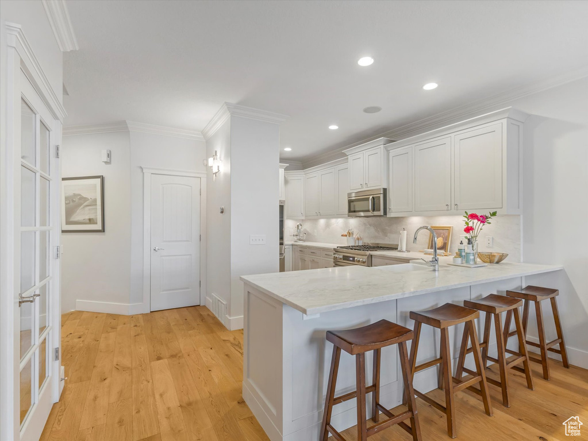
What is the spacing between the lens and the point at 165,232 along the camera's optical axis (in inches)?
175

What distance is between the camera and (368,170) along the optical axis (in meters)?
4.57

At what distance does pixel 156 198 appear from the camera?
4.39 meters

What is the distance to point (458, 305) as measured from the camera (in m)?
2.37

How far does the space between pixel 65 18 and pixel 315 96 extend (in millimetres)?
2132

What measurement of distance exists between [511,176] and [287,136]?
9.77 feet

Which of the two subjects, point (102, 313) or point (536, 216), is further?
point (102, 313)

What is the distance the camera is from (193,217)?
4.65m

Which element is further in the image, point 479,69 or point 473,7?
point 479,69

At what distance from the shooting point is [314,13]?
6.52ft

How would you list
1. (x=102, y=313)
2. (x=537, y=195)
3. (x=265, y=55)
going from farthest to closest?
(x=102, y=313) > (x=537, y=195) > (x=265, y=55)

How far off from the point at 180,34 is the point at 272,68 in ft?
2.53

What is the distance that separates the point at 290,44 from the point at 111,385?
2982 millimetres

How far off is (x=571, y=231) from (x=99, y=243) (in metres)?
5.45

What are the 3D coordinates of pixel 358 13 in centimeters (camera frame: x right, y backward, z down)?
(42, -199, -134)

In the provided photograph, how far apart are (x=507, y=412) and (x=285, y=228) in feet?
16.0

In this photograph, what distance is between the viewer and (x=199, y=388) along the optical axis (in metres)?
2.37

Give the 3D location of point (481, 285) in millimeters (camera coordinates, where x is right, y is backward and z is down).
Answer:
(1600, -2613, 555)

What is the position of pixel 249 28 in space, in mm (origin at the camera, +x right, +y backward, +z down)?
(-313, -2145, -1343)

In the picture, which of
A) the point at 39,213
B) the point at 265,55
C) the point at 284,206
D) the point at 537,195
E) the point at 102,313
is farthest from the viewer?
the point at 284,206

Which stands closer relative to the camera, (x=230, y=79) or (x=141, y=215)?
(x=230, y=79)

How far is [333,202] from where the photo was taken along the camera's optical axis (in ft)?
18.2

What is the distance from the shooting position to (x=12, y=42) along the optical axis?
1.28 metres
